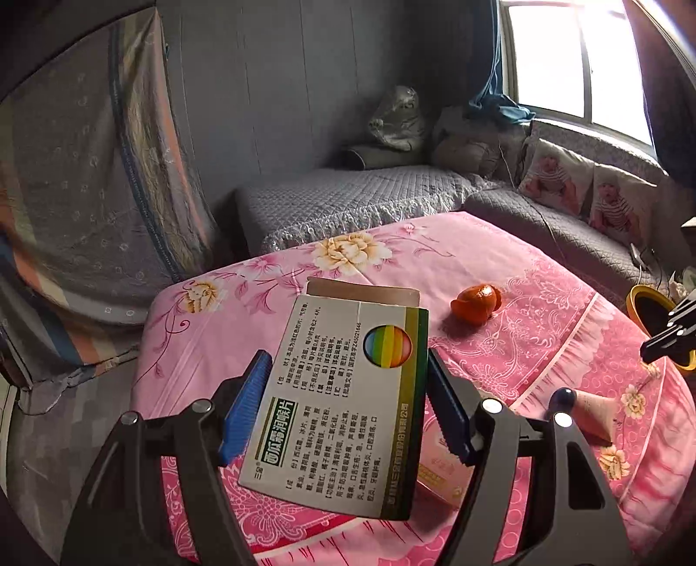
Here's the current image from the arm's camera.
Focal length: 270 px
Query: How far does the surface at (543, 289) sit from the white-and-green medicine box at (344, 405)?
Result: I'd say 38.6 cm.
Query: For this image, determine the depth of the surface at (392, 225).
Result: About 54.1 cm.
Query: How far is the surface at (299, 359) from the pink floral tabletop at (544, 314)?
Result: Approximately 35.0 cm.
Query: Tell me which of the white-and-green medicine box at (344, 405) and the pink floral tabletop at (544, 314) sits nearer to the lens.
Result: That's the white-and-green medicine box.
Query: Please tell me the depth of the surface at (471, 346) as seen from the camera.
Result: Estimated at 27.6 cm.
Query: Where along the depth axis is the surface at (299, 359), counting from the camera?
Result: It's 10.5 cm away.
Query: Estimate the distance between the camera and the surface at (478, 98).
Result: Depth: 135.0 cm.
